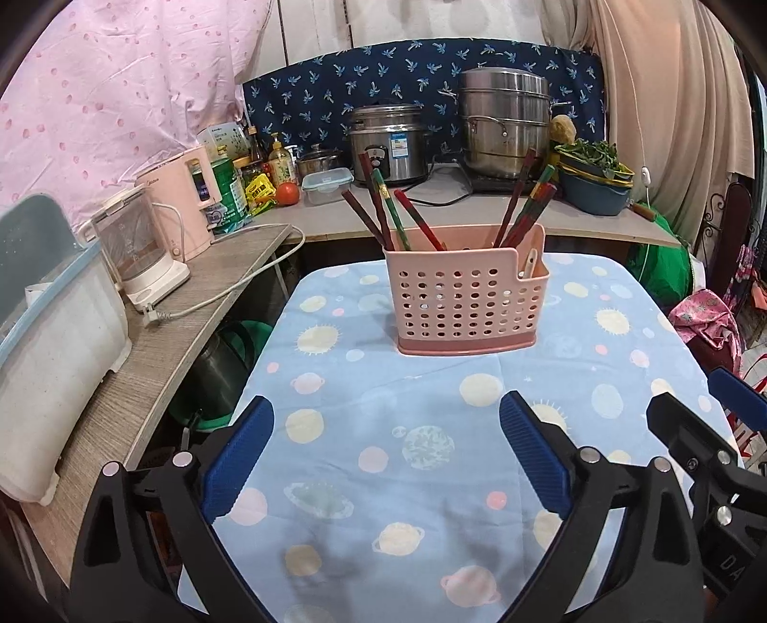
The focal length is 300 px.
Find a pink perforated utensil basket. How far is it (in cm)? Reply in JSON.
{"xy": [468, 301], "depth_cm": 31.4}
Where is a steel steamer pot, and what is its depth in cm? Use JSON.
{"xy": [504, 122], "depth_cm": 59.4}
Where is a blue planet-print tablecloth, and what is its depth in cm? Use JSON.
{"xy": [432, 432], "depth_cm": 28.4}
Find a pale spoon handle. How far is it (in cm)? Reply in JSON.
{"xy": [530, 261], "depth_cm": 33.3}
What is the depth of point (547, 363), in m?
0.32
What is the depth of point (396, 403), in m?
0.32
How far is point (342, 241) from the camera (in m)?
0.67
